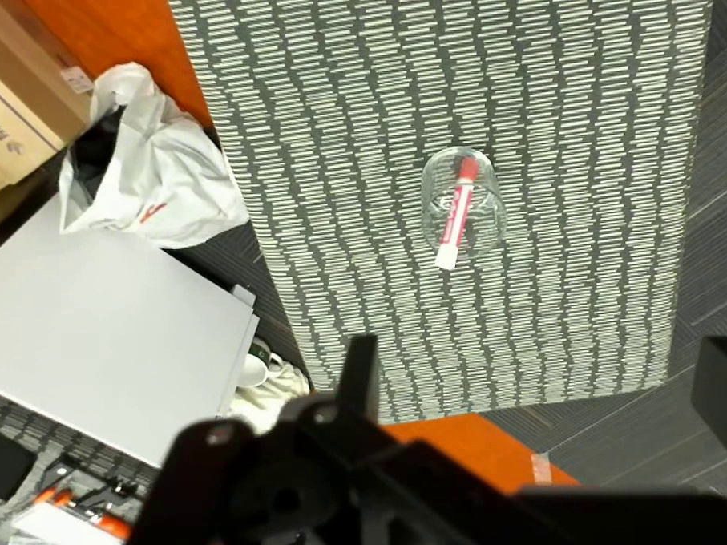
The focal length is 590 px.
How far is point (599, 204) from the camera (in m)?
0.643
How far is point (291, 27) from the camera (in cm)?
52.2
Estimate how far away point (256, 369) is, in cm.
140.0
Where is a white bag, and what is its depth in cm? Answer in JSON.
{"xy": [168, 197], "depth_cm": 105.2}
